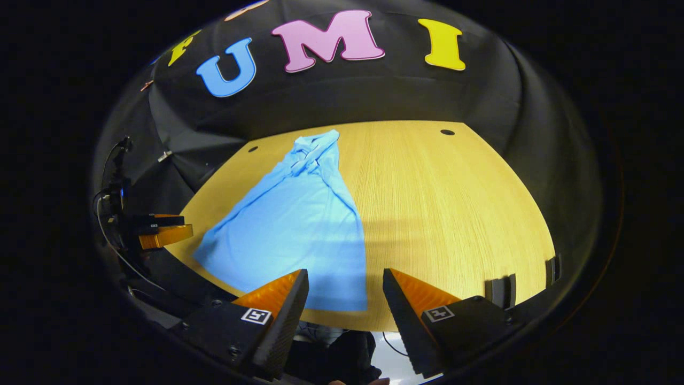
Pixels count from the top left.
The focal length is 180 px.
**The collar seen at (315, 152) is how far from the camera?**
Looks like 461 mm.

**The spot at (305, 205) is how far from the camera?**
Looks like 332 mm.

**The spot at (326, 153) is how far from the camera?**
Looks like 475 mm.

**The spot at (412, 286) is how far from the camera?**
Looks like 101 mm.

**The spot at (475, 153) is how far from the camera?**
Looks like 361 mm.

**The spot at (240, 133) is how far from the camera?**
Looks like 729 mm.

